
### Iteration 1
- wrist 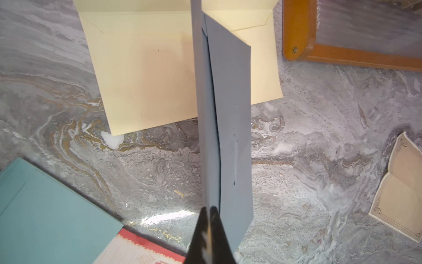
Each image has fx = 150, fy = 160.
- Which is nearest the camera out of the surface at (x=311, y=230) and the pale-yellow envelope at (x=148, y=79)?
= pale-yellow envelope at (x=148, y=79)
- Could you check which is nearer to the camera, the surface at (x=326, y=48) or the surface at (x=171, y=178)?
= surface at (x=171, y=178)
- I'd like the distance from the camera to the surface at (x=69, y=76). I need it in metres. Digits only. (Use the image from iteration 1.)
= 0.140
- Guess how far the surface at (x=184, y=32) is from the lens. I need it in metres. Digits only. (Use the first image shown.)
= 0.167

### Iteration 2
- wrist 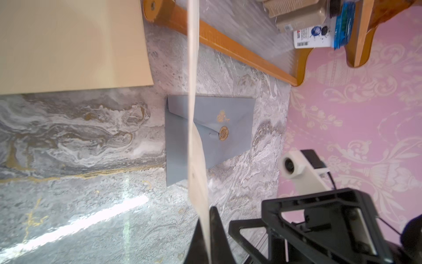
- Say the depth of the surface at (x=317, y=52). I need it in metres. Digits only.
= 0.509
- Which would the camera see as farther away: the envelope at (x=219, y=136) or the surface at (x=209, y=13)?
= envelope at (x=219, y=136)
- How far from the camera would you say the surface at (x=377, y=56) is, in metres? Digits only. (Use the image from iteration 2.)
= 0.420

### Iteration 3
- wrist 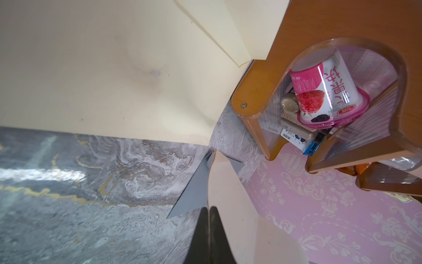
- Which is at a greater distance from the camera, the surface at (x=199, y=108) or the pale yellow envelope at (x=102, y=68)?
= surface at (x=199, y=108)

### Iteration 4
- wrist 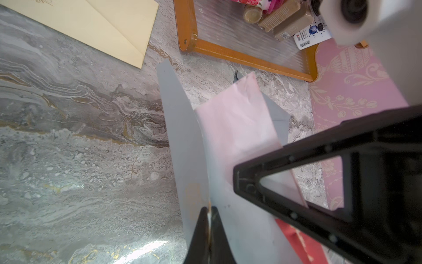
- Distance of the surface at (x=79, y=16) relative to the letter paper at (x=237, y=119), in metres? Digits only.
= 0.208
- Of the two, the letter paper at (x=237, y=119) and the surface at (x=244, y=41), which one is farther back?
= surface at (x=244, y=41)
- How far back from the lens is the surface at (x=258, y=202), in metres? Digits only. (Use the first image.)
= 0.219
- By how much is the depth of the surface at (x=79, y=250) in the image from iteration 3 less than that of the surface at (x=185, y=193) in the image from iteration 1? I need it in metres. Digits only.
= 0.067

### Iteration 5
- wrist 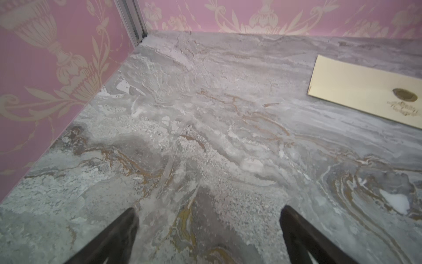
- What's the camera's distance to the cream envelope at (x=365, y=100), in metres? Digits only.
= 0.202
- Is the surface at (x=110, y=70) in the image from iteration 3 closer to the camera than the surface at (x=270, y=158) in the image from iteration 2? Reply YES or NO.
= YES
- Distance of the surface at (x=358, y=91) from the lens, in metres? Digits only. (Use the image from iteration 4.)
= 0.486
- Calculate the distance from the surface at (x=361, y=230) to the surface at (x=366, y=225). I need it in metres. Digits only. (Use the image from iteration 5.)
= 0.007
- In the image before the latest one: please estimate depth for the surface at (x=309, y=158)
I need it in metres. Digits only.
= 0.069
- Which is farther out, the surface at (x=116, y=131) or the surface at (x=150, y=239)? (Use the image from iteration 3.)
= surface at (x=150, y=239)
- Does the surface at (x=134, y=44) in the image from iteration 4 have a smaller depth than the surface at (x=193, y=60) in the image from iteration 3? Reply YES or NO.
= NO
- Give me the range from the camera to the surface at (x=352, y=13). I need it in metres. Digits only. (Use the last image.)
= 0.309
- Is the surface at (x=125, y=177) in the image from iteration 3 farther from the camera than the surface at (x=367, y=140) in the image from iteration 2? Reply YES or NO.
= NO
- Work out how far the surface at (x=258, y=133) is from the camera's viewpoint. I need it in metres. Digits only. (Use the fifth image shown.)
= 0.185
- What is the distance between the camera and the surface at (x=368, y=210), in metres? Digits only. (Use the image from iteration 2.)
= 0.113
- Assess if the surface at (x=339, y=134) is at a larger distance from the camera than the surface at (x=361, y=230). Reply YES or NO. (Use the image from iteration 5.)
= YES
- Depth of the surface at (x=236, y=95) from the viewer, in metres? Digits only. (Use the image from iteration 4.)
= 0.099
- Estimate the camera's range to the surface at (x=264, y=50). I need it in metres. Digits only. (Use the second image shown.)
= 0.307
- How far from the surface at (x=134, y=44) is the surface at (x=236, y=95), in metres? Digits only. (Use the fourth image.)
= 0.173
